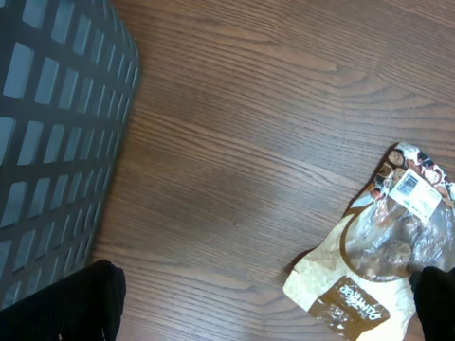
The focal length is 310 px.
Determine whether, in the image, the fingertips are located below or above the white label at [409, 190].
The fingertips appear below the white label at [409, 190] in the image.
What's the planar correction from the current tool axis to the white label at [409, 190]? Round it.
You'd move 16cm to the right and 10cm down.
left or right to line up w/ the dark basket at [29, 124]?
Pretty sure it's left.
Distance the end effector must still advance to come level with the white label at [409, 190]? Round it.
23cm ahead.
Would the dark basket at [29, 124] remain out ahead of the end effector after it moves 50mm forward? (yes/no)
Yes
